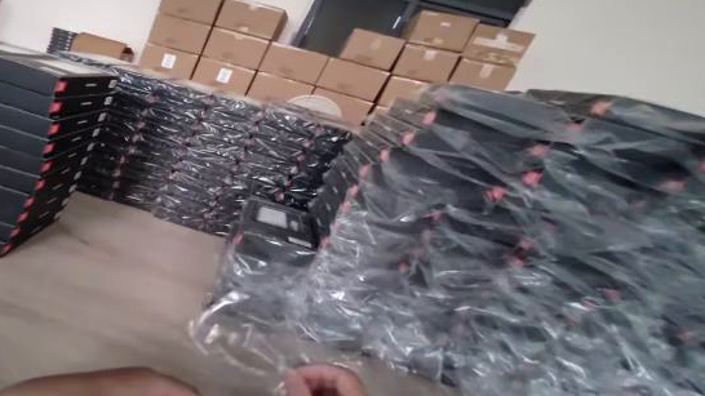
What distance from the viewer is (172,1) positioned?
195.8 cm

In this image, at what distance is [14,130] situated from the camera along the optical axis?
1.261 feet

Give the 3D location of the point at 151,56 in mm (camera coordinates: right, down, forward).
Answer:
(-1160, -1110, 2125)

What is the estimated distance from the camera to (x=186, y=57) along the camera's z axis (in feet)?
6.839

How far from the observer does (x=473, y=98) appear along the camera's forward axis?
41.8cm

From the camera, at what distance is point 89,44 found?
7.085ft

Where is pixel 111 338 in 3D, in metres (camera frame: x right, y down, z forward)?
(-0.268, 0.213, 0.448)

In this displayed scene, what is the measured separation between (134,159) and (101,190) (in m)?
0.118

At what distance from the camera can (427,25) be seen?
219.8 centimetres

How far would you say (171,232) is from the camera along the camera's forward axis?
731mm

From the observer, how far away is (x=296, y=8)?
7.340ft

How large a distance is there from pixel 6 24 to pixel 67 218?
288.1 centimetres

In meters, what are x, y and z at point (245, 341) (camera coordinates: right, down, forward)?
(-0.128, 0.222, 0.511)

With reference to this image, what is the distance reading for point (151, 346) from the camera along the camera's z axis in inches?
18.29
